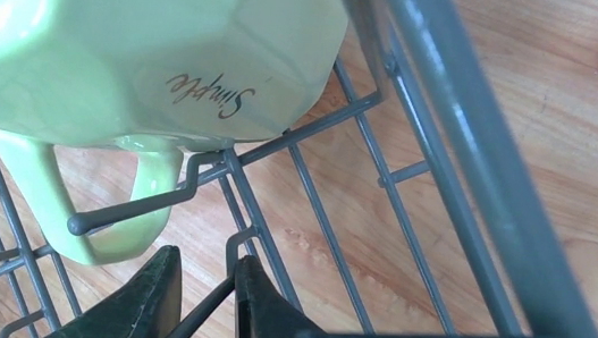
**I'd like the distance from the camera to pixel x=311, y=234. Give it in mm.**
approximately 213 millimeters

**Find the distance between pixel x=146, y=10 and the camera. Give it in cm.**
approximately 8.1 centimeters

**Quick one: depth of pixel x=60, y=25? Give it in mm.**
approximately 72 millimeters

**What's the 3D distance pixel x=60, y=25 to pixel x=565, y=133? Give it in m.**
approximately 0.180 meters

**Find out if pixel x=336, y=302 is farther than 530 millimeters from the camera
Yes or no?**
no

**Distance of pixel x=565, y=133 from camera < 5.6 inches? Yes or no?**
no

